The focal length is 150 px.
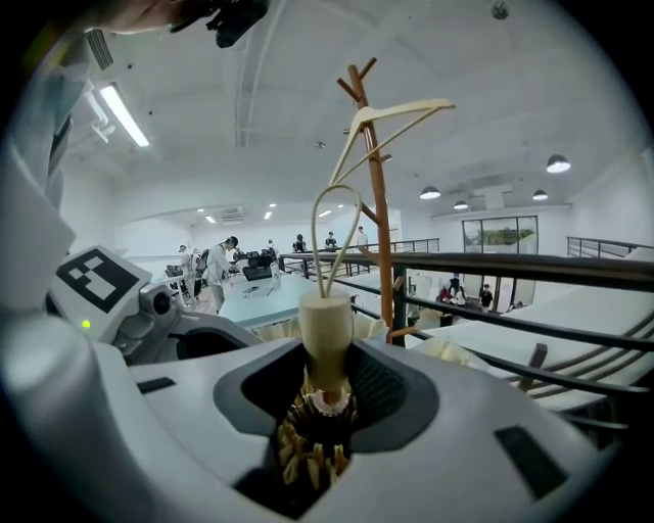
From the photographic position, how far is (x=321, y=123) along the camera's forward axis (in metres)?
2.195

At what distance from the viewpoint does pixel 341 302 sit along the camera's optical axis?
0.088 meters

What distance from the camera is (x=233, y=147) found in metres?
2.308

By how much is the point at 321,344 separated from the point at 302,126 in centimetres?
328.0

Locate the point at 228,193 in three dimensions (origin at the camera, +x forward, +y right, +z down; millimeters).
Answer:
(2656, -1960, -1379)

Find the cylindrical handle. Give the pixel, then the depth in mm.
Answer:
[324, 318], 84 mm

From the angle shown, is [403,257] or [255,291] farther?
[255,291]

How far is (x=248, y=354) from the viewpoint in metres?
0.069

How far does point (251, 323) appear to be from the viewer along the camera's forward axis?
757mm

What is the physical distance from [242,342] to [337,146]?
3.717 metres

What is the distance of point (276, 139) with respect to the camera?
242.2 centimetres

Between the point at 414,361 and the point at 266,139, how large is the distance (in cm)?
348.9

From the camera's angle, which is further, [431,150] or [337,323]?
[431,150]

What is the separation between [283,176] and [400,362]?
3.515 metres

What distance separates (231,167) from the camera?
96.87 inches

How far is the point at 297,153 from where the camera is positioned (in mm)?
2796

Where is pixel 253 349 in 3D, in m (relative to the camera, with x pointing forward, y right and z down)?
(0.076, -0.041, 0.050)

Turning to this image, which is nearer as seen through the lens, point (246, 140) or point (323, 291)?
point (323, 291)
